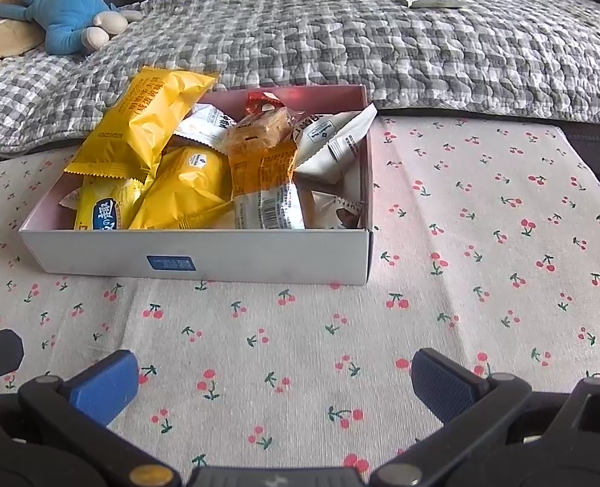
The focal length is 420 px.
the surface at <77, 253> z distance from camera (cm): 27.3
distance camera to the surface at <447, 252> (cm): 27.5
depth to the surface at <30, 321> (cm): 26.9
